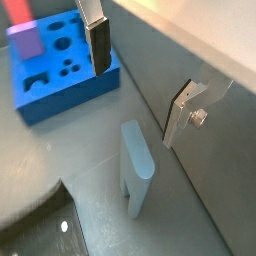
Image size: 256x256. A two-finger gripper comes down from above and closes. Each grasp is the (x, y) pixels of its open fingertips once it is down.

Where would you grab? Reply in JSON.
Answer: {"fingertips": [[115, 179], [153, 149]]}

